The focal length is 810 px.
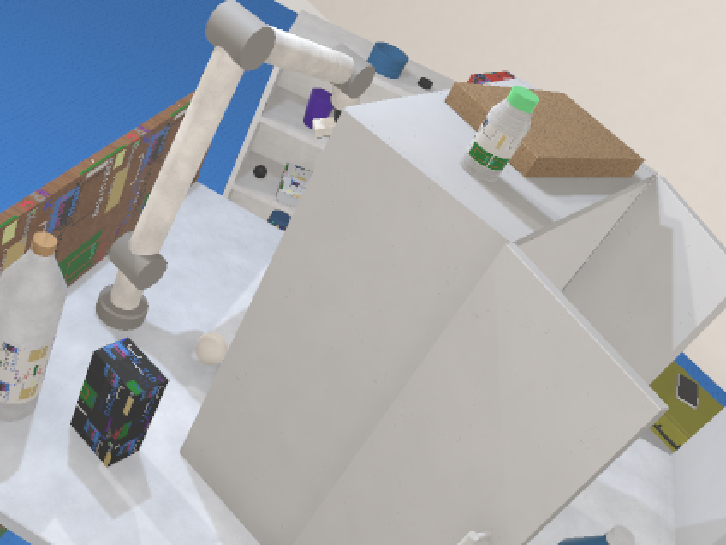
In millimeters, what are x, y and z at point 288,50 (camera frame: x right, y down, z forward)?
(-115, -331, 1238)

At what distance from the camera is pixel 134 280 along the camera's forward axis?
4.229ft

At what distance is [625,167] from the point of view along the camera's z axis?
3.538 feet

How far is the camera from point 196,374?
4.460 ft

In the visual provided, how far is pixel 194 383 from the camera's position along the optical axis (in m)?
1.342

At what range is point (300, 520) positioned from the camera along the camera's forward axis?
1.091m

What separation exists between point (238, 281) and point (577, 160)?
80.0 centimetres

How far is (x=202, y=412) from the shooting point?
115.7cm

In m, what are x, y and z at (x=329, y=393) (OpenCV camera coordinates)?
(-0.042, 0.151, 1.003)

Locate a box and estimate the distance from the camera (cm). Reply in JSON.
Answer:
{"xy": [552, 134], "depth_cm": 102.2}

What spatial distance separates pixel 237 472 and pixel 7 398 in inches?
13.60

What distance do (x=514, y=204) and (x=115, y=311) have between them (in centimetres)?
74.3

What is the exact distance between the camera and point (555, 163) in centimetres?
97.6

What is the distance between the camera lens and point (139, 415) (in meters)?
1.099
